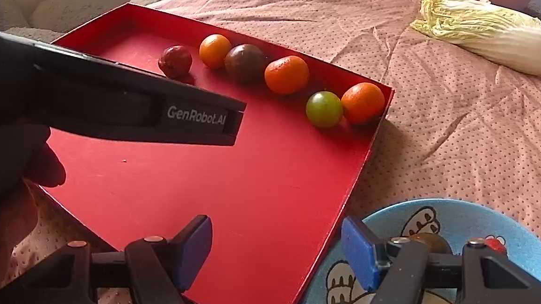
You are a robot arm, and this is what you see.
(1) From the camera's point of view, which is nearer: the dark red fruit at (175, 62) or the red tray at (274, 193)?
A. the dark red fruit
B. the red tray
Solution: B.
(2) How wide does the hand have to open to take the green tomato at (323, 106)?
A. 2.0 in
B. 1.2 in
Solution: B.
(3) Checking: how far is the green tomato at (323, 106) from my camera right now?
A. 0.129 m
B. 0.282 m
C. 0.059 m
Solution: B.
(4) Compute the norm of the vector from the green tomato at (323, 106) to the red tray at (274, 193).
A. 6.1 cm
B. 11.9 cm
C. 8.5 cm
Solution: C.
